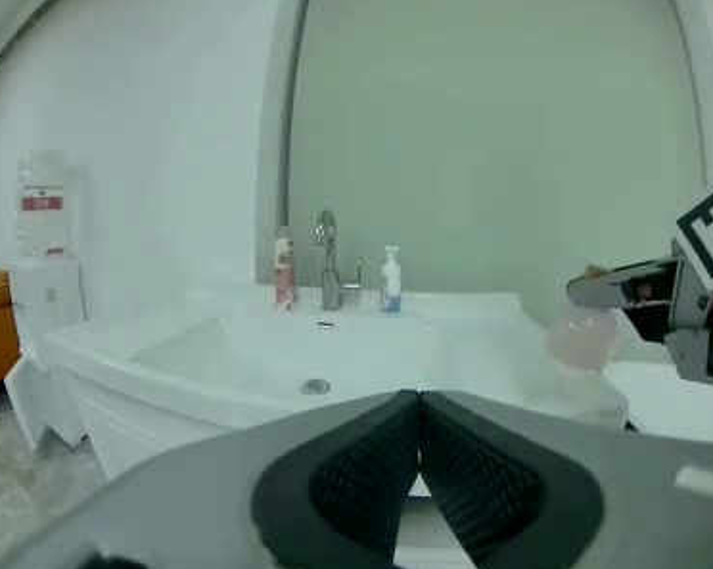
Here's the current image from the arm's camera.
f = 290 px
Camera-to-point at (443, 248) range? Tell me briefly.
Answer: The depth is 89.1cm.
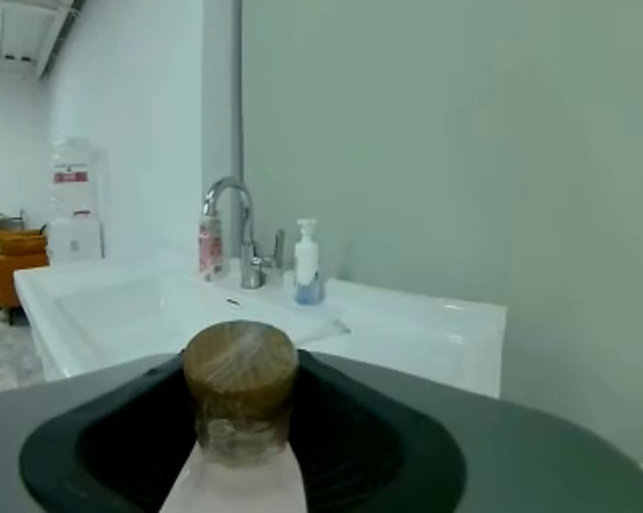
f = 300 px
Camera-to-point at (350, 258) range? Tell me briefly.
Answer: The depth is 79.3cm.
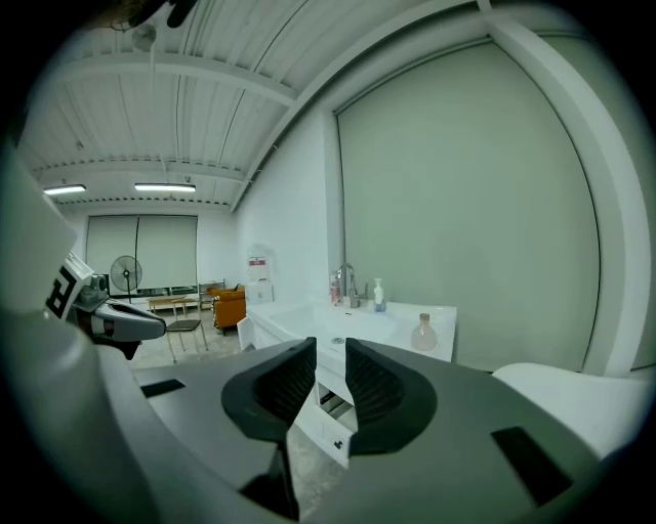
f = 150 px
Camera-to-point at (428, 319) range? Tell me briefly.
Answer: The depth is 40.0cm.
